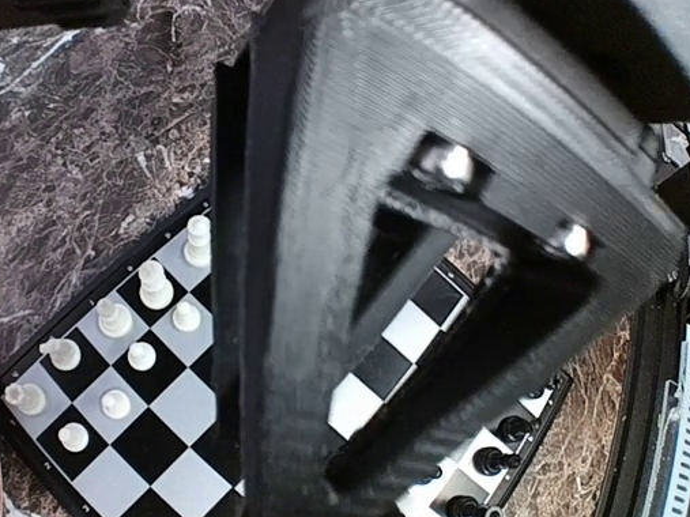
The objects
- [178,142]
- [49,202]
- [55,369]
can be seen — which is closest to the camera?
[55,369]

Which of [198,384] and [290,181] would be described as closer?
[290,181]

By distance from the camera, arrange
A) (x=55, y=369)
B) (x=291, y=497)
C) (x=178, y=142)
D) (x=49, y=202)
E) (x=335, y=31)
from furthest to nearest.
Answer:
(x=178, y=142), (x=49, y=202), (x=55, y=369), (x=291, y=497), (x=335, y=31)

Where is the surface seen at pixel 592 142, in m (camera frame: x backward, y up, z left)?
(-0.047, 0.013, -0.028)

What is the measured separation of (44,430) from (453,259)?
0.965 ft

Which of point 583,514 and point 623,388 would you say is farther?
point 623,388

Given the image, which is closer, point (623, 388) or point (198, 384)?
point (198, 384)

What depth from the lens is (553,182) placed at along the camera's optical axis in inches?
1.87

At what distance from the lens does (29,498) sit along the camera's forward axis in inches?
7.94

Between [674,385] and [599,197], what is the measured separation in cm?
43.1

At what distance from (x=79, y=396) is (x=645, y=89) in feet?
0.89

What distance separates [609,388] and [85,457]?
381 millimetres

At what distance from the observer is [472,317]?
70mm

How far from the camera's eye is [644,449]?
32.2cm

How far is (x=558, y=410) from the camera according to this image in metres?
0.30

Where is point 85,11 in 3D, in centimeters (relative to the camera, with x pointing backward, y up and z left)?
(-6.0, 4.0, 4.1)

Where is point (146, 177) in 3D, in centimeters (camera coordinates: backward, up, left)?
(-30.2, 5.7, 13.8)

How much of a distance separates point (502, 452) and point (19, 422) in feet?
0.95

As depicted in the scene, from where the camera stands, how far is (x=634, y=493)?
0.998 ft

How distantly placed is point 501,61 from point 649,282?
1.63 inches

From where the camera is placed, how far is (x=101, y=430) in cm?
21.8

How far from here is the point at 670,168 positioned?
484 mm

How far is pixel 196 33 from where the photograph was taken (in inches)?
14.52
